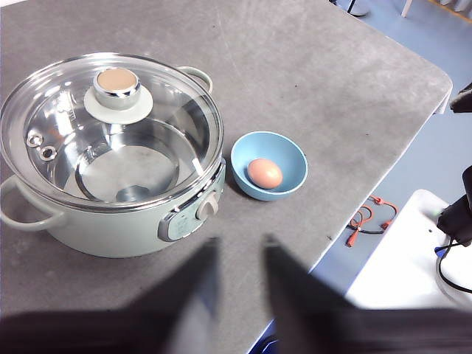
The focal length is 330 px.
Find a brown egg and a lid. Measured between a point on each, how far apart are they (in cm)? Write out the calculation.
Brown egg: pixel (265, 172), depth ≈ 50.1 cm
Lid: pixel (110, 139), depth ≈ 47.2 cm
Gap in the image plane ≈ 22.5 cm
Depth gap = 50.1 - 47.2 = 2.9 cm
Distance = √(gap in the image plane² + depth gap²) = √(22.5² + 2.9²) = 22.7 cm
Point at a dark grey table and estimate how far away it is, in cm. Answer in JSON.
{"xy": [309, 67], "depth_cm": 74.0}
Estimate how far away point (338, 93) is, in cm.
70.6
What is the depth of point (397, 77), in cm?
77.4
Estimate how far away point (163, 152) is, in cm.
48.8
